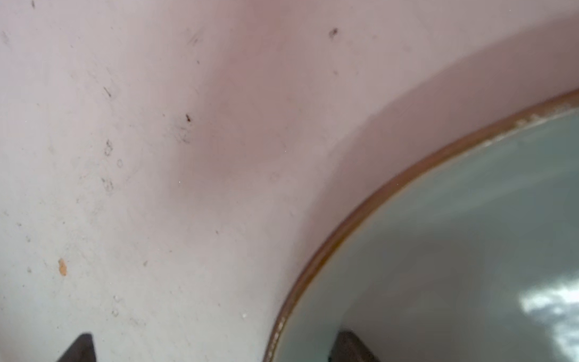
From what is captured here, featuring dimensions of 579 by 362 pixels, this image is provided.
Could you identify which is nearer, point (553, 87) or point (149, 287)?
point (553, 87)

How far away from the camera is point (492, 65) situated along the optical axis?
97 mm

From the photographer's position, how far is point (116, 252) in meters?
0.141

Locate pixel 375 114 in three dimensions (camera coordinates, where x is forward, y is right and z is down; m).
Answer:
(0.106, 0.022, -0.018)

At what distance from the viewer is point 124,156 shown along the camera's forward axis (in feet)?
0.436

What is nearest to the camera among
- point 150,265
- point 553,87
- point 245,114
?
point 553,87

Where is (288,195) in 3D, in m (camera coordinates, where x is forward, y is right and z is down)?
(0.117, -0.002, 0.004)

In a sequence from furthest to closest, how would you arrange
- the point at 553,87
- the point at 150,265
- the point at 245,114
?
the point at 150,265 → the point at 245,114 → the point at 553,87

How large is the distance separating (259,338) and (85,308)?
0.084m

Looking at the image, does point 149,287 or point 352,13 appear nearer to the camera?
point 352,13

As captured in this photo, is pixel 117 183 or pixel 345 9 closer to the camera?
pixel 345 9

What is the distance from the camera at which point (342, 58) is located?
0.346 feet

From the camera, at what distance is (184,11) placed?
11.7 cm

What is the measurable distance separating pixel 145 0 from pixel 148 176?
0.062 metres

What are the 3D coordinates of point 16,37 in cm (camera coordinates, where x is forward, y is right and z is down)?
(14.2, -12.9, -6.4)

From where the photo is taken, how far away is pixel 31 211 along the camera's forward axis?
153mm

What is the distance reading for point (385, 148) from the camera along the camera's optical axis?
10.7cm

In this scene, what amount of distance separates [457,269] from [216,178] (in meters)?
0.072

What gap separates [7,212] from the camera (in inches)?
6.23

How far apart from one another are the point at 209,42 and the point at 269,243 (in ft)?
0.218

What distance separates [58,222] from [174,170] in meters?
0.070

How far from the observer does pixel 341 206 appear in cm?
11.3

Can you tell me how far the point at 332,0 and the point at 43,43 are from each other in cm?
12.7
